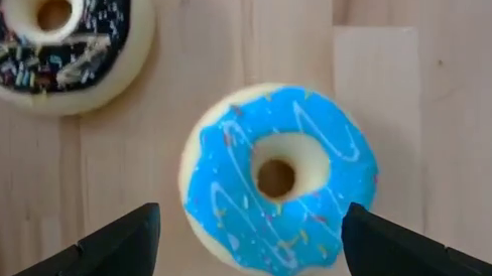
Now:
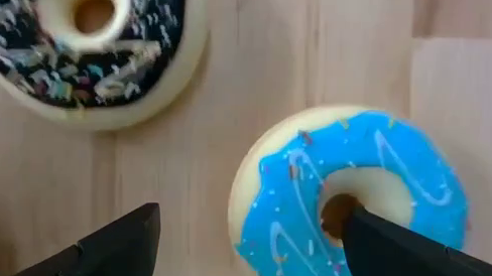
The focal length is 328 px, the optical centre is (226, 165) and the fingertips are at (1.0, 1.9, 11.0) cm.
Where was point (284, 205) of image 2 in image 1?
[221, 167]
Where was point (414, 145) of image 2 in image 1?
[326, 112]
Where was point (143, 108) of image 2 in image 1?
[100, 93]
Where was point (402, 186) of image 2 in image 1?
[319, 147]
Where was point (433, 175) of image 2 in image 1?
[343, 137]
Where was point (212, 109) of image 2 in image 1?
[163, 94]
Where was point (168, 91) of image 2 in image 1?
[121, 78]
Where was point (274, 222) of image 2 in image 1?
[213, 181]
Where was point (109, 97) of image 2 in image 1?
[68, 83]
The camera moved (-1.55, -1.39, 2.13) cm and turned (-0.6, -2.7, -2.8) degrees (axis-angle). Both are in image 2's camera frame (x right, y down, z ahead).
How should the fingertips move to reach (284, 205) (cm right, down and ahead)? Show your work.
Match in image 1: (221, 167)
Lens distortion: small
Without the rotation = (221, 167) rotated by (0.6, 2.7, 2.8) degrees = (236, 164)
Shift in x = 236 - 284 = -48 px
Pixels from centre = 236 - 226 = 10 px
Depth = (focal length · move right - pixels from centre · move ahead) / shift = (328 · (-1.55) - 10 · 2.13) / (-48) = (-508.4 - 21.3) / (-48) = -529.7 / (-48) = 11.0 cm
Right of the camera = (x - centre x) · depth / focal length = (284 - 226) · 11.0 / 328 = 1.9 cm
Down from the camera = (y - centre y) · depth / focal length = (205 - 165) · 11.0 / 328 = 1.3 cm
From the fingertips = (right, down, depth) - fingertips = (1.9, 1.3, 11.0) - (1.0, 1.9, 11.0) = (0.9, -0.6, 0.0) cm
Between the fingers? yes
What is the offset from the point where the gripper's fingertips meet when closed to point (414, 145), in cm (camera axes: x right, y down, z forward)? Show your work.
Match in image 1: (326, 112)
Lens distortion: small
Without the rotation = (326, 112) rotated by (0.6, 2.7, 2.8) degrees = (346, 113)
Shift in x = 346 - 414 = -68 px
Pixels from centre = 346 - 226 = 120 px
Depth = (focal length · move right - pixels from centre · move ahead) / shift = (328 · (-1.55) - 120 · 2.13) / (-68) = (-508.4 - 255.6) / (-68) = -764 / (-68) = 11.2 cm
Right of the camera = (x - centre x) · depth / focal length = (414 - 226) · 11.2 / 328 = 6.4 cm
Down from the camera = (y - centre y) · depth / focal length = (145 - 165) · 11.2 / 328 = -0.7 cm
From the fingertips = (right, down, depth) - fingertips = (6.4, -0.7, 11.2) - (1.0, 1.9, 11.0) = (5.4, -2.6, 0.2) cm
Between the fingers? no
